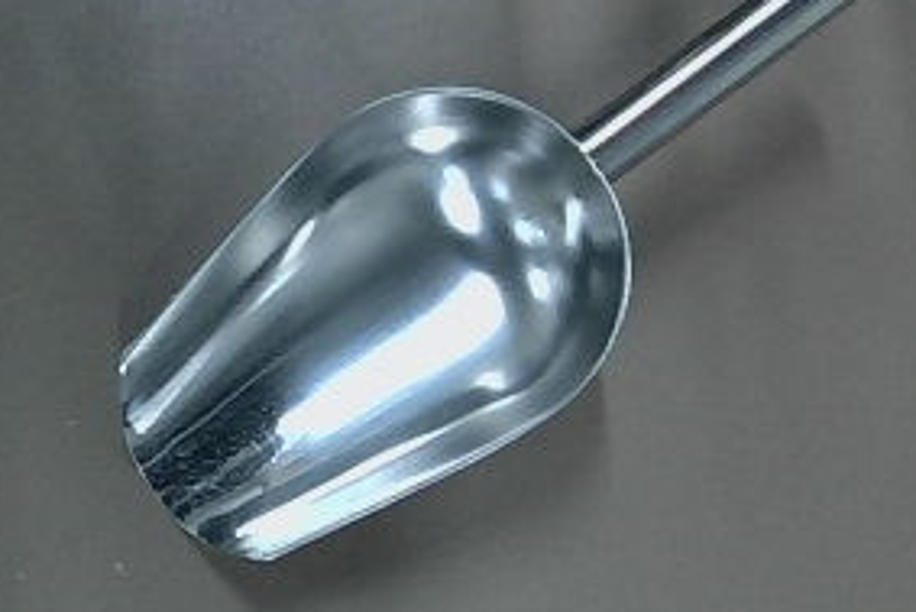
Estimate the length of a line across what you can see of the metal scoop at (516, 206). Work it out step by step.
Real size ~ 20.3 cm
Endpoints: (175, 517), (718, 23)
Size in the image = sqrt((718 - 175)**2 + (517 - 23)**2) = 734 px
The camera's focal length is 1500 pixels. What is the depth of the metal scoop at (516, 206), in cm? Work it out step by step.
Distance from the camera = focal length * real size / size in the image = 1500 * 20.3 / 734 = 41.5 cm
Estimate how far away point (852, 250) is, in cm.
44.8
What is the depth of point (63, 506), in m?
0.42
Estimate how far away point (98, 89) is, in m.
0.45
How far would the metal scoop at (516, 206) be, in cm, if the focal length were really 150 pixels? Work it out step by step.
Distance from the camera = focal length * real size / size in the image = 150 * 20.3 / 734 = 4.1 cm
